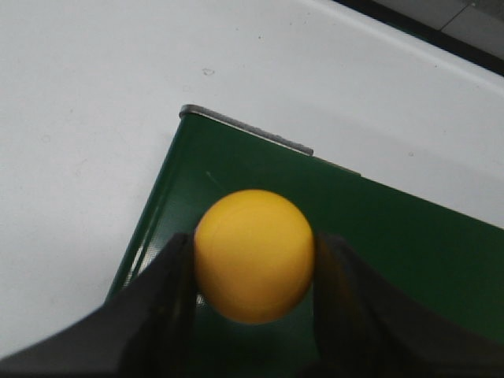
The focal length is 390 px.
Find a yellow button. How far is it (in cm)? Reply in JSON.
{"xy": [254, 244], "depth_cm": 10.5}
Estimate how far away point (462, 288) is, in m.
0.231
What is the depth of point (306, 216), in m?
0.222
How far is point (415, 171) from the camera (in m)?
0.331
